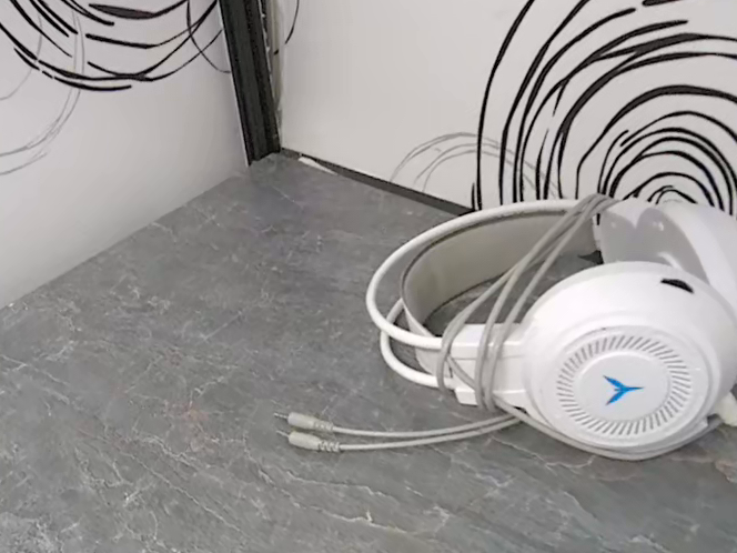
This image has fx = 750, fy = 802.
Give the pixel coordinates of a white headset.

(617, 375)

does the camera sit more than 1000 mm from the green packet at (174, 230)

not in this picture

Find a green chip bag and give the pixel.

not in view

